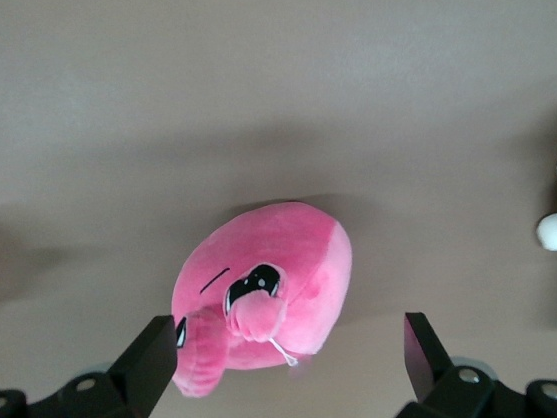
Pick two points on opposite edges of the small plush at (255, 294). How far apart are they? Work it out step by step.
Real size ≈ 13.7 cm
Opposite edges: (230, 221), (279, 364)
Apparent size = √((279 - 230)² + (364 - 221)²) = 151 px
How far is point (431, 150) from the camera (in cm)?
41.7
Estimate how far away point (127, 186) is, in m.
0.44
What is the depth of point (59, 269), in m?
0.47
